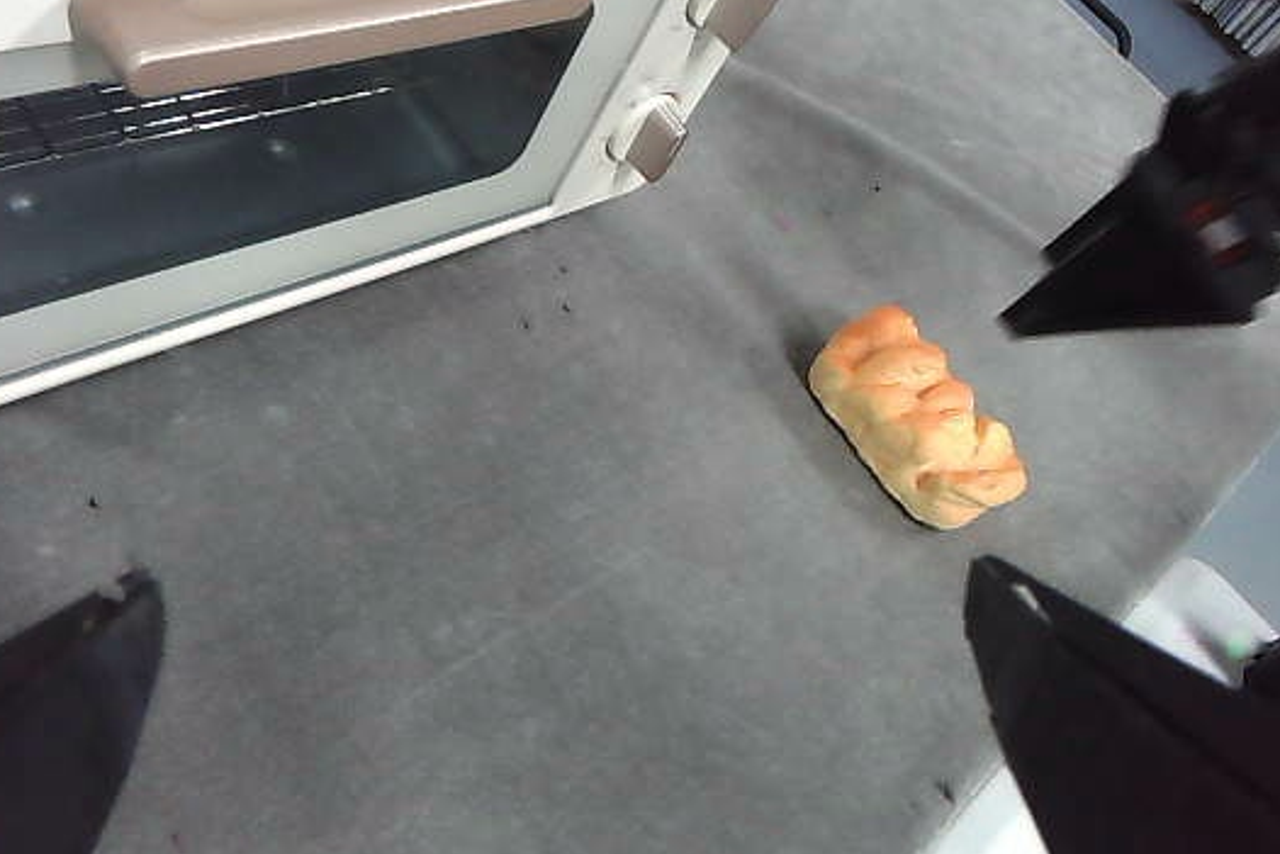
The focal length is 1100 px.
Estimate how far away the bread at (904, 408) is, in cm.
49.5
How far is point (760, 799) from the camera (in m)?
0.40
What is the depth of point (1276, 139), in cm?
36.0
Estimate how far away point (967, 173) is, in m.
0.71
